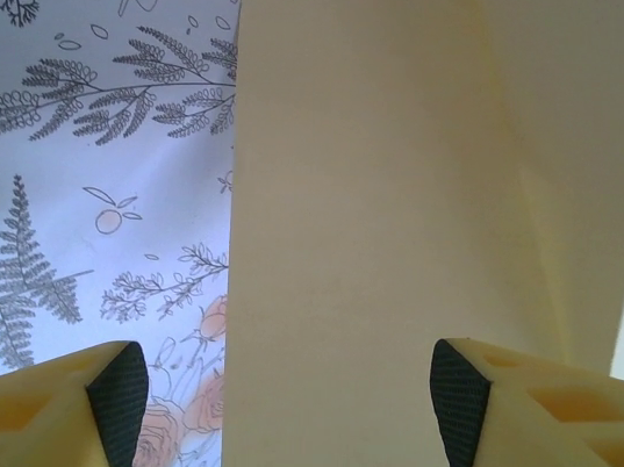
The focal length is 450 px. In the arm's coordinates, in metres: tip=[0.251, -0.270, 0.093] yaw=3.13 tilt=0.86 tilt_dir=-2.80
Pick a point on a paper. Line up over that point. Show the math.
Paper: pixel (368, 205)
Going straight down, the gripper lands at: (106, 273)
Offset right in the image ≈ 0.109 m
Offset up in the image ≈ 0.008 m
Image right, in the arm's axes = (cos(yaw), sin(yaw)) = (cos(3.13), sin(3.13)) = (-1.000, 0.012)
Image up, in the arm's axes = (-sin(yaw), cos(yaw)) = (-0.012, -1.000)
Move = offset right · image right + offset up · image up = 0.109 · (-1.000, 0.012) + 0.008 · (-0.012, -1.000) = (-0.109, -0.007) m
New position = tip + move = (0.251, -0.270) + (-0.109, -0.007) = (0.142, -0.277) m
Length of the move = √((-0.109)² + (-0.007)²) = 0.109 m
Already lined up (within 0.02 m)? 0.109 ≥ 0.02, so no
